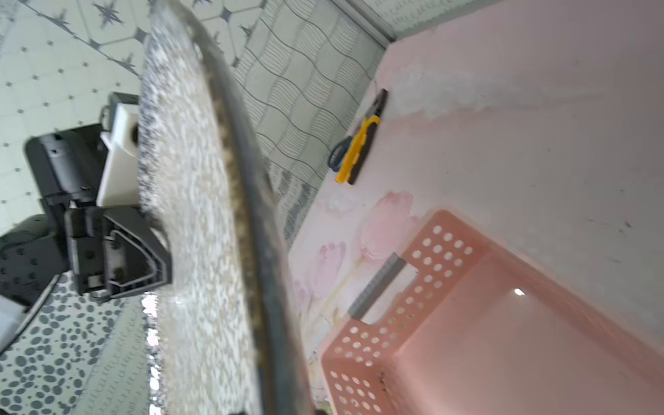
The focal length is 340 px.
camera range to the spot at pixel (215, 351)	0.145 m
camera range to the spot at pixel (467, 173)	0.450 m
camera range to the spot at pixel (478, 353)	0.335 m
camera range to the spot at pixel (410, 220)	0.486 m
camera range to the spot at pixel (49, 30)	0.512 m
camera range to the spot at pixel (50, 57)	0.517 m
